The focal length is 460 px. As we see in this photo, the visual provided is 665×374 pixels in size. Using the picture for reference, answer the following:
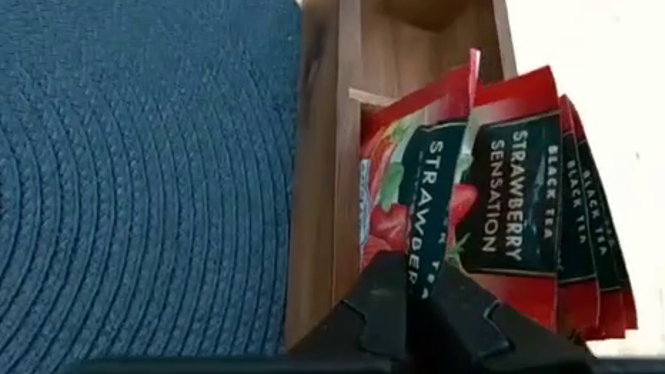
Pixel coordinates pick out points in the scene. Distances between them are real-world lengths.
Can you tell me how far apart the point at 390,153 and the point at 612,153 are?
0.651 feet

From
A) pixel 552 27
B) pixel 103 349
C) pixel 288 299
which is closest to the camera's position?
pixel 103 349

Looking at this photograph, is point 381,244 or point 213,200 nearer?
point 381,244

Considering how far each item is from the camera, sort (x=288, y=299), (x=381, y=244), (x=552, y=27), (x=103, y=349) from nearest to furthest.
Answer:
(x=381, y=244), (x=103, y=349), (x=288, y=299), (x=552, y=27)

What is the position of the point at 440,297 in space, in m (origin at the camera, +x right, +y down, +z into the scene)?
(0.018, 0.019, 0.076)

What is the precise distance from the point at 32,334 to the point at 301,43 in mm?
144

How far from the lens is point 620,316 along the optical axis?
105 mm

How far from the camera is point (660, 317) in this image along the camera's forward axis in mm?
223

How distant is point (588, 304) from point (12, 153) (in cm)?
17.6

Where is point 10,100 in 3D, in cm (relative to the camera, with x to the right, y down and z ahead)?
(-10.8, -2.9, 15.9)

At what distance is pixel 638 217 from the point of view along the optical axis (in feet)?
0.80

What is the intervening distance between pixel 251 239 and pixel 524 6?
0.22 meters

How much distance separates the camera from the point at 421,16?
21.0cm

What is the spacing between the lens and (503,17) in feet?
0.60

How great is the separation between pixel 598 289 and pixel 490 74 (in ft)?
0.32

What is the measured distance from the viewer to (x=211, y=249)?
16.4 cm

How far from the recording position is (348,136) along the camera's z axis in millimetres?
135

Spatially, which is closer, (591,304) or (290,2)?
(591,304)

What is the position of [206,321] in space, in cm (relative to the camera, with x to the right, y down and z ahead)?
(-4.1, 4.5, 15.4)

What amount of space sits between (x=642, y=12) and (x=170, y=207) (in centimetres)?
35.1

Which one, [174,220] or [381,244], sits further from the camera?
[174,220]

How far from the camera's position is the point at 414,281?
0.284 ft

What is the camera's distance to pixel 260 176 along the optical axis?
0.585 ft
